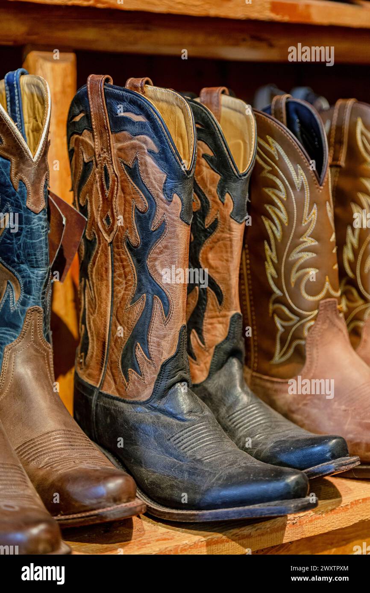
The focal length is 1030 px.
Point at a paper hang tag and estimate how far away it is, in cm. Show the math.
Pixel: (63, 235)
Edge pixels: (62, 281), (63, 200)
Size in the image = √((63 - 62)² + (281 - 200)²) = 81 px
Physical size ≈ 6.8 cm
Distance = focal length × physical size / size in the image = 1030 × 6.8 / 81 = 86.5 cm
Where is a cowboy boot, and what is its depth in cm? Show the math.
Pixel: (149, 313)
Edge pixels: (103, 78), (192, 519)
Size in the image = √((192 - 103)² + (519 - 78)²) = 450 px
Physical size ≈ 36.8 cm
Distance = focal length × physical size / size in the image = 1030 × 36.8 / 450 = 84.2 cm
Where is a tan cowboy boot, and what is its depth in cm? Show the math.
Pixel: (222, 295)
Edge pixels: (202, 90), (264, 460)
Size in the image = √((264 - 202)² + (460 - 90)²) = 375 px
Physical size ≈ 33.0 cm
Distance = focal length × physical size / size in the image = 1030 × 33.0 / 375 = 90.6 cm
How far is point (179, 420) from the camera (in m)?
0.836
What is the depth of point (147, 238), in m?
0.840
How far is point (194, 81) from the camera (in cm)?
113.5
